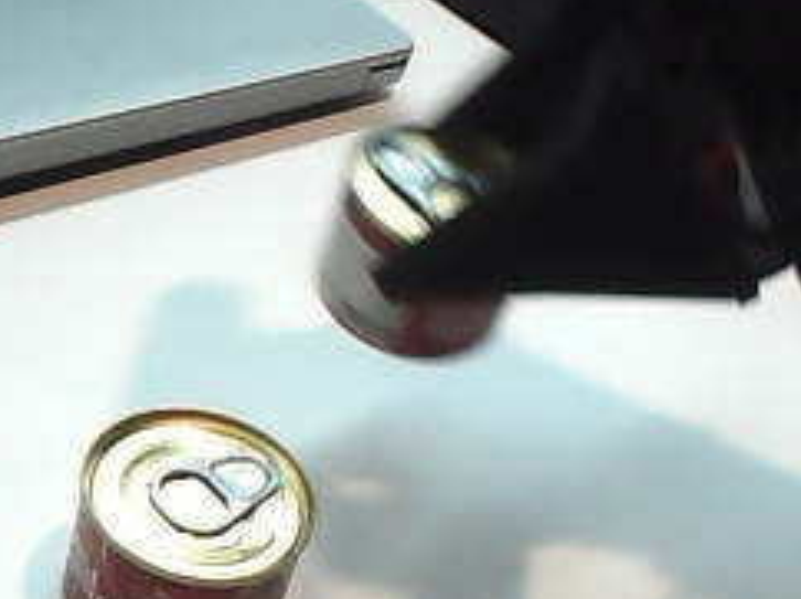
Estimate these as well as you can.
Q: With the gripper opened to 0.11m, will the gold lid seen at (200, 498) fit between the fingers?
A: yes
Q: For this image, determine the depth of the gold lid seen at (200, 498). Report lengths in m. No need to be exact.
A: 0.34m
